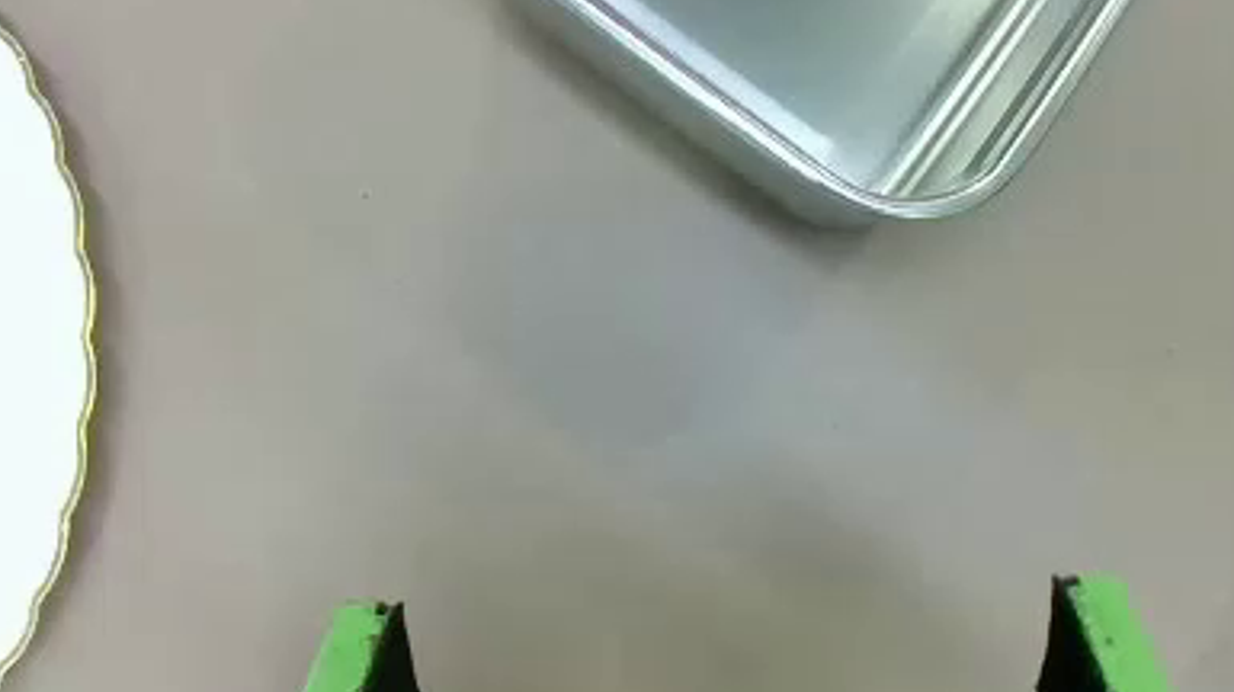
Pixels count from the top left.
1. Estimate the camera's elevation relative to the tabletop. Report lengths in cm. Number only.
25.2
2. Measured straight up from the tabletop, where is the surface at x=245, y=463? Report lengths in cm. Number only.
0.0
